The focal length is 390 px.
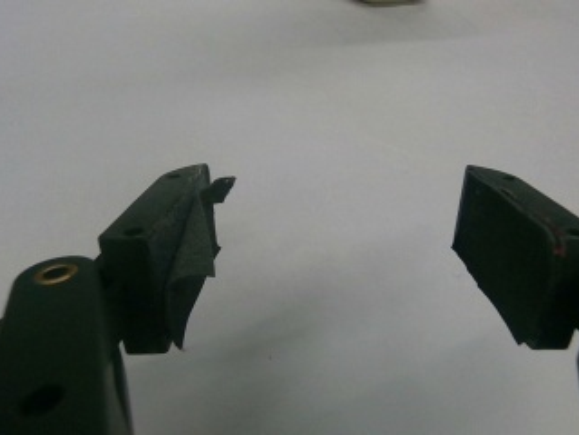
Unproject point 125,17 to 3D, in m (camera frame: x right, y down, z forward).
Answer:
(-0.091, -0.112, 0.225)

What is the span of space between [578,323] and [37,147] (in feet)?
0.59

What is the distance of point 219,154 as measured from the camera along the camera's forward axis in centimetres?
16.8

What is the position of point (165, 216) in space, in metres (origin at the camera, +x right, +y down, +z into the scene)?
(-0.025, 0.000, 0.082)

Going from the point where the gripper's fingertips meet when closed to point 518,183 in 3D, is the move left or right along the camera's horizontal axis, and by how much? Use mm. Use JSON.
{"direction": "right", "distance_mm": 43}

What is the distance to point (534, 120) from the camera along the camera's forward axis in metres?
0.22

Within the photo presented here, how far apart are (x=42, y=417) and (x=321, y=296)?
3.70 inches

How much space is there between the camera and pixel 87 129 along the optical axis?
166mm

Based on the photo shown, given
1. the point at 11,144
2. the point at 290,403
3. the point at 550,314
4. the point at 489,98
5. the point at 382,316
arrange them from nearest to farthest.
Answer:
the point at 550,314, the point at 290,403, the point at 382,316, the point at 11,144, the point at 489,98

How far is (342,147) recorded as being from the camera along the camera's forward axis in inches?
7.17

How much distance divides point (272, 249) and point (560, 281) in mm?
91

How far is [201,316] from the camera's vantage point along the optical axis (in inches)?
4.87

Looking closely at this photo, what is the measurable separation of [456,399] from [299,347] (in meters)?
0.05

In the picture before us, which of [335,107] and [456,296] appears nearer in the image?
[456,296]

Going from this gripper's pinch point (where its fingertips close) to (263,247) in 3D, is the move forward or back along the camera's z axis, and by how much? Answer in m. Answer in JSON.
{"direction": "forward", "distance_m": 0.035}

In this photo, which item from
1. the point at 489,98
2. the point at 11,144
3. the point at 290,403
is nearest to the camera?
the point at 290,403

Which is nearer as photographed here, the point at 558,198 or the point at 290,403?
the point at 290,403

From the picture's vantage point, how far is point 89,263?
0.248 feet

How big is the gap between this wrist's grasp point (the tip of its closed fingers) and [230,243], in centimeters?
4.9

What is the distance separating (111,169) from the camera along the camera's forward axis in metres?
0.15

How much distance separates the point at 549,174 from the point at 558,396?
4.61 inches

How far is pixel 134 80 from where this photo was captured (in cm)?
19.1

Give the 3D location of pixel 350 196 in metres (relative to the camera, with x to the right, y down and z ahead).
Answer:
(0.026, -0.009, 0.164)

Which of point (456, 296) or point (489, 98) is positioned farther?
point (489, 98)

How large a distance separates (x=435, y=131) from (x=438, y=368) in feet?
0.41

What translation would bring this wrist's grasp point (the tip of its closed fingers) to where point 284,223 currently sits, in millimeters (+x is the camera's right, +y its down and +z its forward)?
(-14, 7, 43)

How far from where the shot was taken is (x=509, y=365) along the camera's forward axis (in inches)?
4.97
